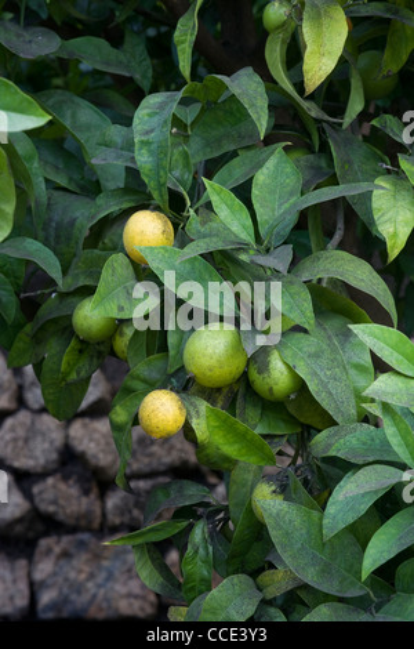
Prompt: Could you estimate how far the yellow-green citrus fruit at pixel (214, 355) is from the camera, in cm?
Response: 126.0 cm

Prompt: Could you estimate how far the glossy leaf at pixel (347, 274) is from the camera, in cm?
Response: 126.7 cm

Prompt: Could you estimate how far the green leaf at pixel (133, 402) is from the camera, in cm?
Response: 139.0 cm

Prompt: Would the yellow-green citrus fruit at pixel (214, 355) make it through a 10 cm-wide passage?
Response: Yep

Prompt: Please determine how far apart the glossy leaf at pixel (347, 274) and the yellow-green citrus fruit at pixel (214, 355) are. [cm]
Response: 15.1 cm

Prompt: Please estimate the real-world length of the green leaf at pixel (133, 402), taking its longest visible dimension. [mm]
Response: 139 mm

